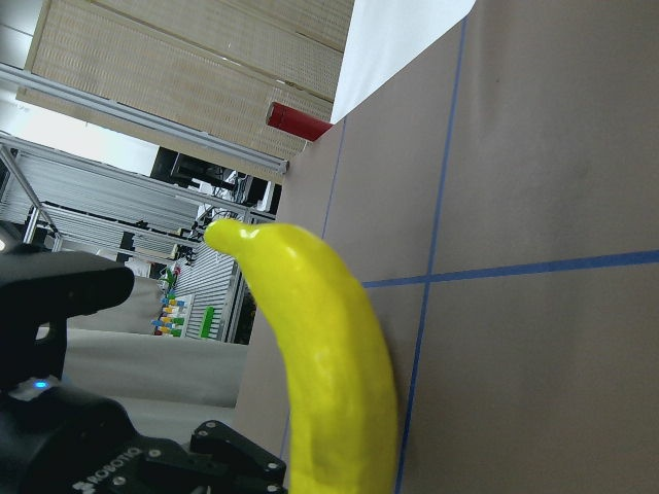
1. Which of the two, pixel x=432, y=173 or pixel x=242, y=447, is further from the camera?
pixel x=432, y=173
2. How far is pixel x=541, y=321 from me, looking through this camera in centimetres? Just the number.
44.4
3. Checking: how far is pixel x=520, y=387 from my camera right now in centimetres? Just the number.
44.7
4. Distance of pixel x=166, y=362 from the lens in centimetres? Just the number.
180.0
